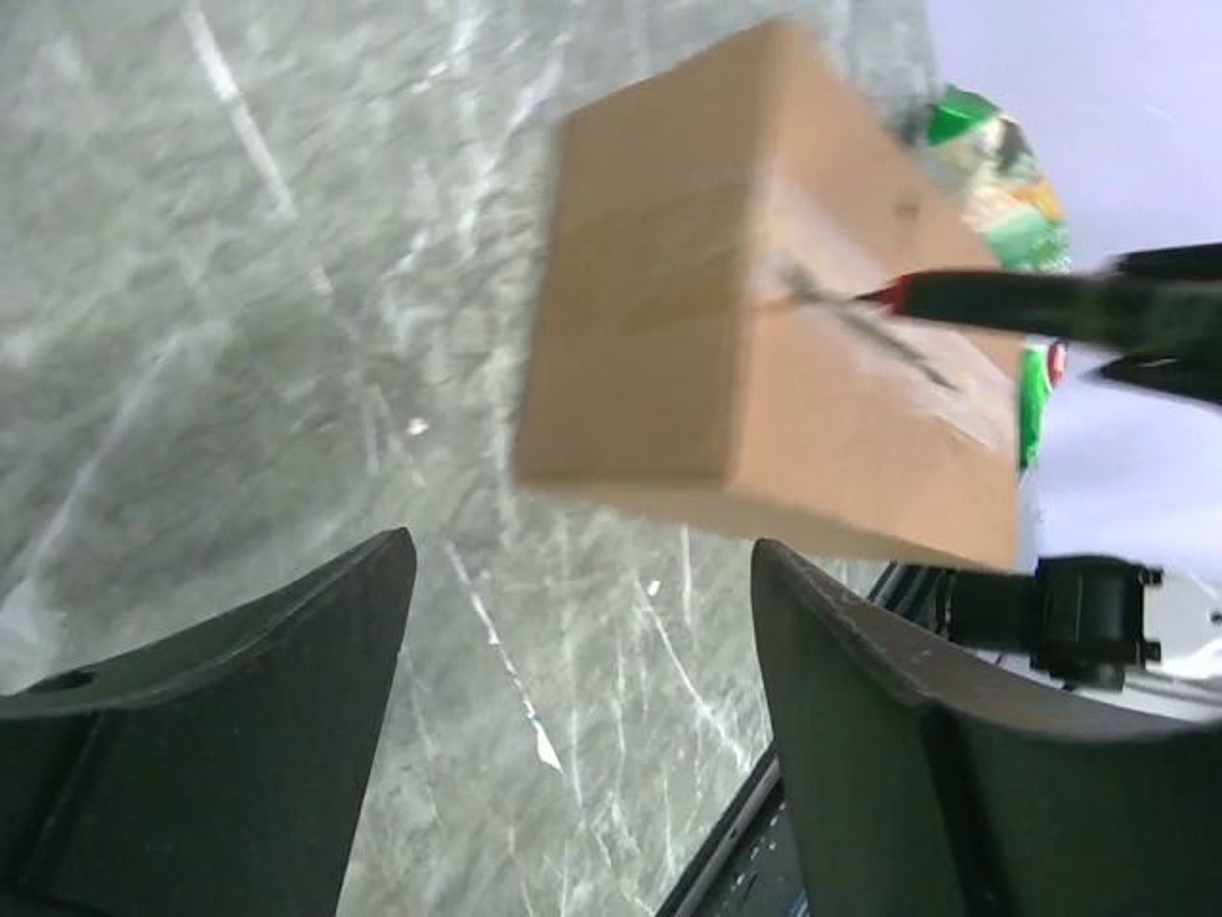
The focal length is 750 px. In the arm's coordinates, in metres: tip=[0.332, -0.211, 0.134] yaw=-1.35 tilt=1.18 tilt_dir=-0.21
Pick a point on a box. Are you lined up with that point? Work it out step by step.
Box: at (711, 402)
Spot straight below the gripper: (316, 547)
Offset right in the picture ≈ 0.077 m
Offset up in the picture ≈ 0.045 m
Picture right, in the arm's axes = (cos(yaw), sin(yaw)) = (cos(-1.35), sin(-1.35)) = (0.219, -0.976)
Picture up, in the arm's axes = (-sin(yaw), cos(yaw)) = (0.976, 0.219)
Move = offset right × picture right + offset up × picture up = 0.077 × (0.219, -0.976) + 0.045 × (0.976, 0.219) = (0.061, -0.065) m
Goal = tip + move = (0.332, -0.211) + (0.061, -0.065) = (0.393, -0.276) m
Length of the move = √(0.061² + (-0.065)²) = 0.089 m
Lined up (within 0.02 m)? 0.089 ≥ 0.02, so no
